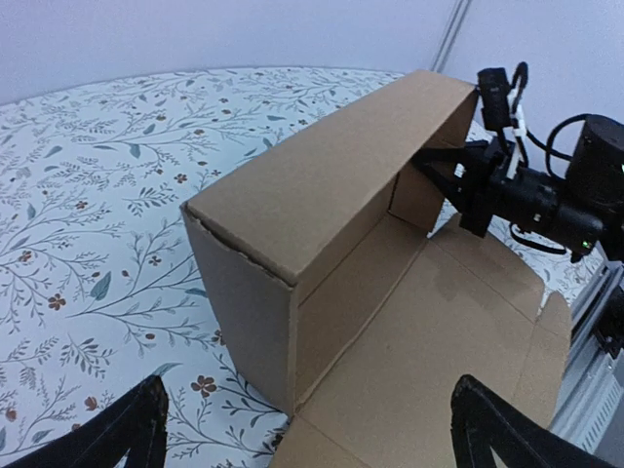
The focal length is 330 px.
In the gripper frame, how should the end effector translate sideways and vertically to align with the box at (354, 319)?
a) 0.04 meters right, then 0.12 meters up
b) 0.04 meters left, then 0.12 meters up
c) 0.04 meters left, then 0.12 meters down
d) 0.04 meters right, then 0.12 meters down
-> d
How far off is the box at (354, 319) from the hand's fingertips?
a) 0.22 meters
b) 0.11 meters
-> a
